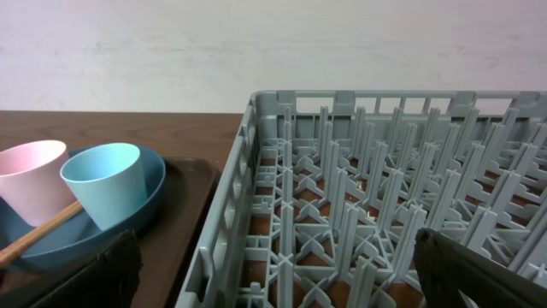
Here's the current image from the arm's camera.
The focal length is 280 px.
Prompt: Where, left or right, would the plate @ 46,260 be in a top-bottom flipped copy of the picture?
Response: left

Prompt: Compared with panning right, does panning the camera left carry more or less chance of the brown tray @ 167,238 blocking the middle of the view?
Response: more

